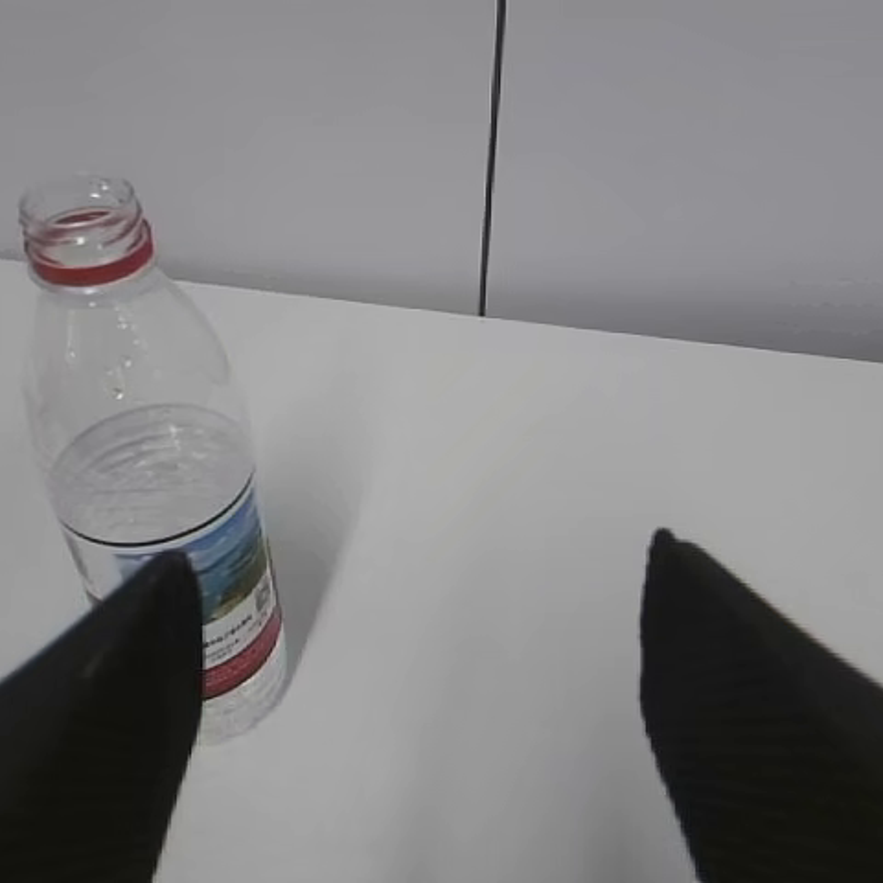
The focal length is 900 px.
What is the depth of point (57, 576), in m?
0.415
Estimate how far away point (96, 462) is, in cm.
25.3
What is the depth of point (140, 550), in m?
0.273
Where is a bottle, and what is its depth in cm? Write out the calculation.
Location: (135, 405)
Opposite edges: (48, 489), (245, 424)
Size in pixels = sqrt((245 - 48)**2 + (489 - 424)**2) = 207 px
Physical size ~ 5.9 cm
Distance = focal length * physical size / size in pixels = 900 * 5.9 / 207 = 25.7 cm
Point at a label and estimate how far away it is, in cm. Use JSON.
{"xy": [229, 552], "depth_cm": 29.0}
